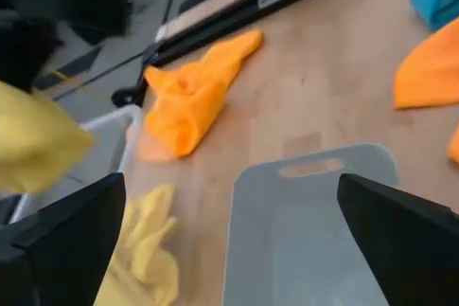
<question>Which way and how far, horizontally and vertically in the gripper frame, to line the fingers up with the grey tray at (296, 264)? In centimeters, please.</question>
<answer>The sideways and vertical offset from the gripper's axis to the grey tray at (296, 264) is 8 centimeters to the right and 17 centimeters down.</answer>
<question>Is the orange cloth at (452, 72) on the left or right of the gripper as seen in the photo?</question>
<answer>The answer is right.</answer>
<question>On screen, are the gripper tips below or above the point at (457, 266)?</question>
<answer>The gripper tips appear above the point at (457, 266) in the photo.</answer>
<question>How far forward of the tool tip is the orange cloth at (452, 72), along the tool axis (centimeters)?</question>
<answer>I'd say 21 centimeters.</answer>
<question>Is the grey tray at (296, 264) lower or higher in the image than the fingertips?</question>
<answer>The grey tray at (296, 264) is lower in the image.</answer>
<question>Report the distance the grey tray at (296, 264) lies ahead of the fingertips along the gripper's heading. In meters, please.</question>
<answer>0.15 meters in the pointing direction.</answer>
